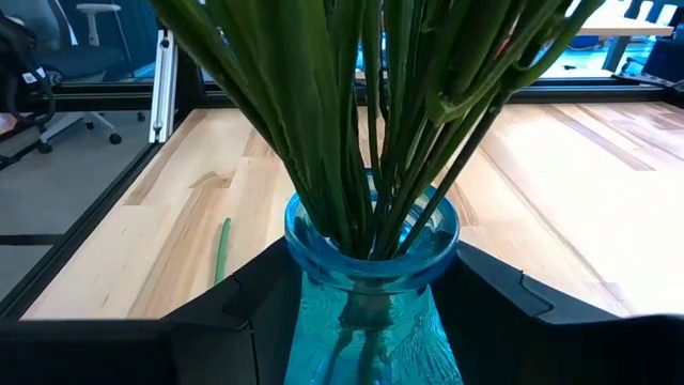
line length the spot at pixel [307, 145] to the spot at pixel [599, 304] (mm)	245
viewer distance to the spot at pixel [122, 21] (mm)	2610
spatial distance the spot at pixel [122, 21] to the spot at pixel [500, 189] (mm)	3167
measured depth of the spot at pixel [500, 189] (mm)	332
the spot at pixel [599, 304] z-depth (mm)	221
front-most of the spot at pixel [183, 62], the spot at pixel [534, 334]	spot at pixel [534, 334]
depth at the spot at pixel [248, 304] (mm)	63
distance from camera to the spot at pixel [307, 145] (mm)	67
